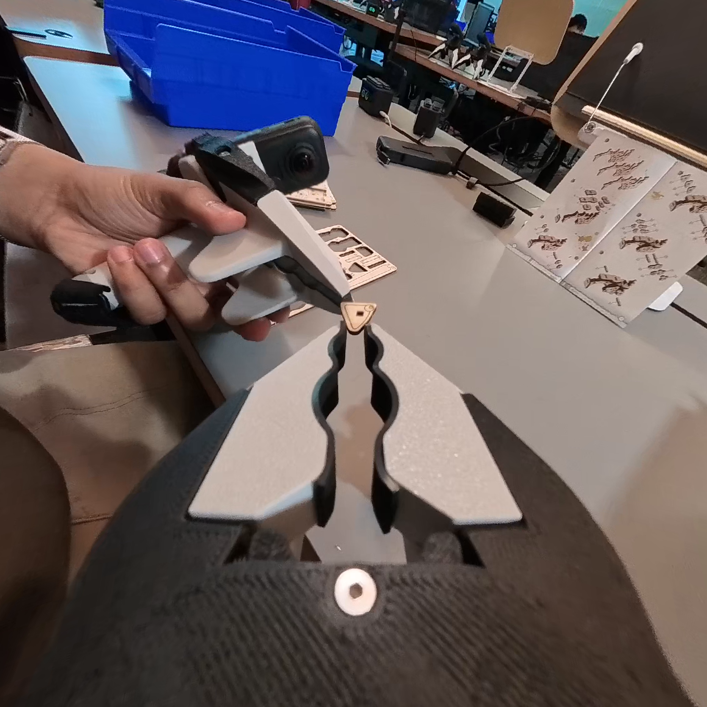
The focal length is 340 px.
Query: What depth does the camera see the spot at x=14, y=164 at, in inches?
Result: 8.0 in
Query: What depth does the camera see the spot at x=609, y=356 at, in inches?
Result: 13.8 in
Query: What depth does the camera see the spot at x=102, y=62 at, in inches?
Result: 22.2 in
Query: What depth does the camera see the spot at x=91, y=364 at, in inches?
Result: 11.6 in
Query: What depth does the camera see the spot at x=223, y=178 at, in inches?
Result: 7.0 in
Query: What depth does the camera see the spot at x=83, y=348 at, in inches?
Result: 12.3 in
